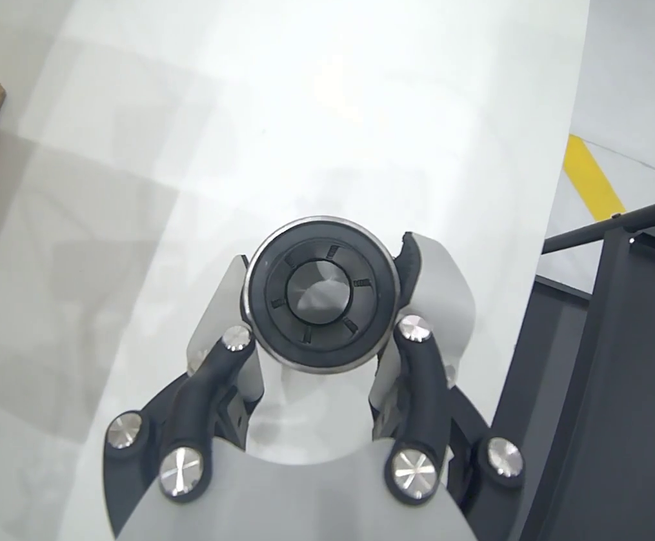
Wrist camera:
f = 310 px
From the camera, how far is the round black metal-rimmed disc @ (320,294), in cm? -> Roughly 11.0 centimeters from the viewpoint.
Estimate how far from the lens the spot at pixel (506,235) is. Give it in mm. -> Roughly 173 millimeters from the viewpoint.
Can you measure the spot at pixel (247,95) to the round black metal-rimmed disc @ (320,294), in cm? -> It's about 13.6 centimeters.
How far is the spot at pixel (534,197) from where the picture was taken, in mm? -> Looks like 174 millimeters.
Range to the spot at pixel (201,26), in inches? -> 7.0 inches, roughly.
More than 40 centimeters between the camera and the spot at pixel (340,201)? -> Nope.
